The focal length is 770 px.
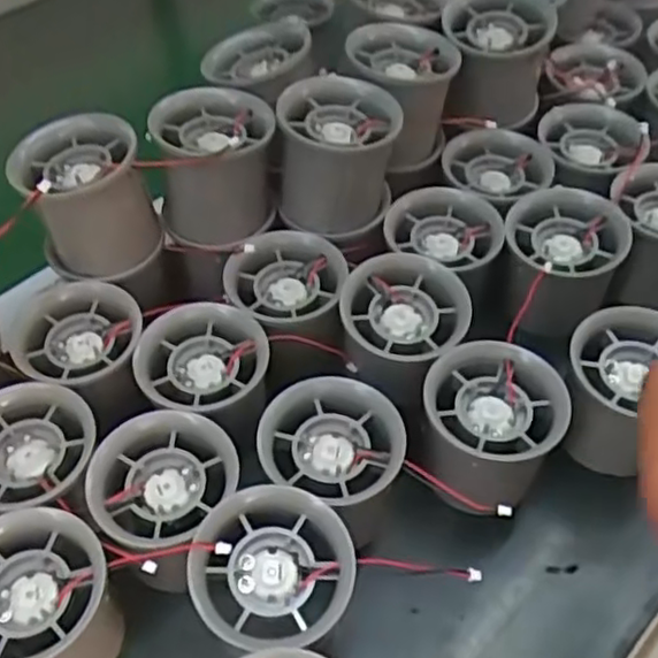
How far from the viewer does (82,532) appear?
0.274 metres

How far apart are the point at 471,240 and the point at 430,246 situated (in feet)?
0.064

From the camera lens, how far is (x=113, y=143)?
34.1 centimetres

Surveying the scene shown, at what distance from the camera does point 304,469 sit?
299 mm

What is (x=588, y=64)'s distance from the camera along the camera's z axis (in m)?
0.466

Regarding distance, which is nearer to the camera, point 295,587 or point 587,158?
point 295,587

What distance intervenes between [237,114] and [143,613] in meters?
0.225

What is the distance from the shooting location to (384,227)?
37.4 centimetres

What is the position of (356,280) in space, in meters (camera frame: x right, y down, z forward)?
(0.012, -0.022, 0.346)

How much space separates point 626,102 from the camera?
444 mm

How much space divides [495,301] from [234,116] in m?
0.164

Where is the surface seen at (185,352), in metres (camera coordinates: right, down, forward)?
(-0.063, 0.010, 0.334)

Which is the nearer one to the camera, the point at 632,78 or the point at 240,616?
the point at 240,616

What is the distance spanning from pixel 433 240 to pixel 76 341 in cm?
17.5

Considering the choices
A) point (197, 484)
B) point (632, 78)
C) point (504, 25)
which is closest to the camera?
point (197, 484)

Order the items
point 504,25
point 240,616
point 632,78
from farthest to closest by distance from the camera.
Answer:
point 632,78, point 504,25, point 240,616

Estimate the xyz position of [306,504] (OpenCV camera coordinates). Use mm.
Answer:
(-8, 64, 279)

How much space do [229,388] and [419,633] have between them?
0.124m

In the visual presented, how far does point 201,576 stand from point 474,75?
0.280 m

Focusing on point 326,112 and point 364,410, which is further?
point 326,112

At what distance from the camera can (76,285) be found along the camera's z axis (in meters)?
0.344

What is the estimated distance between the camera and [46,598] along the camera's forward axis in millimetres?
267

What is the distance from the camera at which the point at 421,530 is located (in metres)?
0.331
